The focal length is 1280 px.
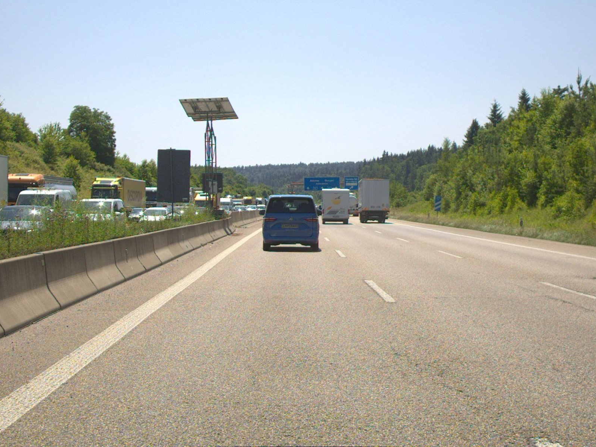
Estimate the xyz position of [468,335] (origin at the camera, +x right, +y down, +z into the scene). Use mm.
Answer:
(1958, 1280, 14660)

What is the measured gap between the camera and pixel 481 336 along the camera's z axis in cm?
1461

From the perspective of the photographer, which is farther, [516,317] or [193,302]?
[193,302]

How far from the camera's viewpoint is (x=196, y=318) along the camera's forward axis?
650 inches

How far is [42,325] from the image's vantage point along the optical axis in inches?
606

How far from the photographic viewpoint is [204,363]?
12.0m

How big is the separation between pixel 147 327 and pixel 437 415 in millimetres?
6782

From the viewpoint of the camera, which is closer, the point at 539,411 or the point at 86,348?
the point at 539,411

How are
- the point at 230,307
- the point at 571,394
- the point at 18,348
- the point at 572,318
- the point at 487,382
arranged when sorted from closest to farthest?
the point at 571,394 → the point at 487,382 → the point at 18,348 → the point at 572,318 → the point at 230,307

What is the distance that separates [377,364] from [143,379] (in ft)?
8.14

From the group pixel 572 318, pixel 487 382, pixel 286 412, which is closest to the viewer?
pixel 286 412

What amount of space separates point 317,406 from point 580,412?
1937mm

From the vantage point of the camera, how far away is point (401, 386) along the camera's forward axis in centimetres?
1057

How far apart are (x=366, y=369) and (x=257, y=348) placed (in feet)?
6.38

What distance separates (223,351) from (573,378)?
11.8 feet

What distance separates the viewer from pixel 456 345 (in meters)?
13.7

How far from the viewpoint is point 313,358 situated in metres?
12.4

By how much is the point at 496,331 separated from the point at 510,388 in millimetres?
4857

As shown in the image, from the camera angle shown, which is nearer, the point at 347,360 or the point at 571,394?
the point at 571,394

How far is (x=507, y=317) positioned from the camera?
17108 millimetres

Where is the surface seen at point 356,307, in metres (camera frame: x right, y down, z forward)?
(0.84, 1.20, 18.32)

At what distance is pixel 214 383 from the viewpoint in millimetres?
10588

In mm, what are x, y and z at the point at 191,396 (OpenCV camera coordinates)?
(-825, 1328, 9887)
